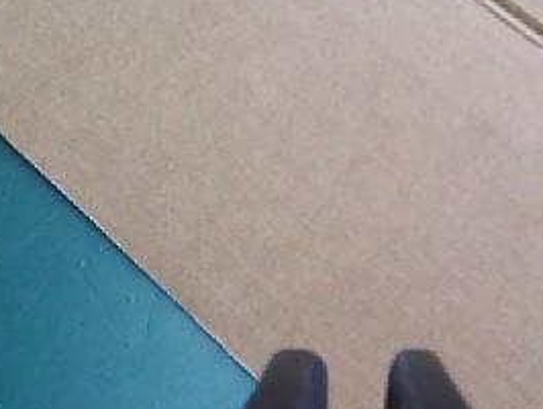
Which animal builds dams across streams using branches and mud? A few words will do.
The beaver
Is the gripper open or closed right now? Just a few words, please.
Open, with a gap
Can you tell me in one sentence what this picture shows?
A close-up of a flat, plain brown sheet that looks like cardboard lying on a teal surface, with two dark gripper fingertips at the bottom edge.
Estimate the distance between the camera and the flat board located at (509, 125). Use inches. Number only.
9.4
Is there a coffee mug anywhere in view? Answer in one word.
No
